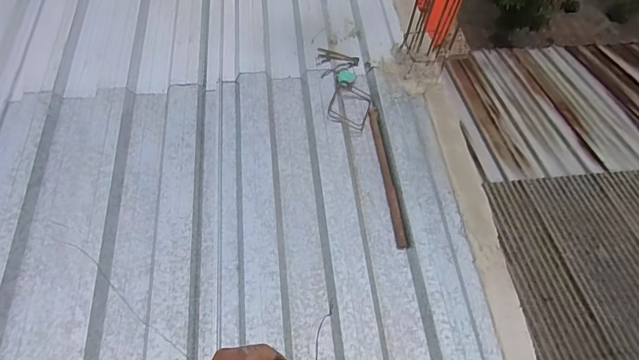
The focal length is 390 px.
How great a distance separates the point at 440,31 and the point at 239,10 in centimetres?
109.6

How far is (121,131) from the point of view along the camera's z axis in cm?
175.0

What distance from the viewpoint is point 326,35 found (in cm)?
209.9

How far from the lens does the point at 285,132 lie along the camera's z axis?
1.818 m

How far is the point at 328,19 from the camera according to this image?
7.104 ft

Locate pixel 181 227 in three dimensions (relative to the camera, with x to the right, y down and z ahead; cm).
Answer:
(-53.9, 18.5, 152.6)

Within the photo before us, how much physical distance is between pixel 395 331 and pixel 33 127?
5.704ft

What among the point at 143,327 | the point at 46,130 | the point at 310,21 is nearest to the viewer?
the point at 143,327

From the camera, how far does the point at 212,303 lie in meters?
1.431

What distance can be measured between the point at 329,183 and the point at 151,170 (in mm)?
777

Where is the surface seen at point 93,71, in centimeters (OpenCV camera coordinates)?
(-110.5, -53.2, 191.5)

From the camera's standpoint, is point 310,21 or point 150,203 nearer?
point 150,203

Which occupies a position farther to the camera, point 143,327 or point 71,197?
point 71,197

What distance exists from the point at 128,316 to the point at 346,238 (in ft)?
2.759

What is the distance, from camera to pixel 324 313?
142.1 cm

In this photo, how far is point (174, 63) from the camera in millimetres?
1981

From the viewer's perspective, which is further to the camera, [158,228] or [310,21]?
[310,21]

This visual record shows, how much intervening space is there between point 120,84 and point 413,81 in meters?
1.432

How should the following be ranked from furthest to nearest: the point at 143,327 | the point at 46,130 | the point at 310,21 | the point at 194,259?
the point at 310,21, the point at 46,130, the point at 194,259, the point at 143,327

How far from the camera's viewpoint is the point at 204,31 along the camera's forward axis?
2108mm

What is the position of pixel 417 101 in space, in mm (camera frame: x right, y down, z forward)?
(483, -387, 1938)

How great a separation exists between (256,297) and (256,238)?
21.9cm

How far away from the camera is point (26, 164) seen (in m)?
1.662
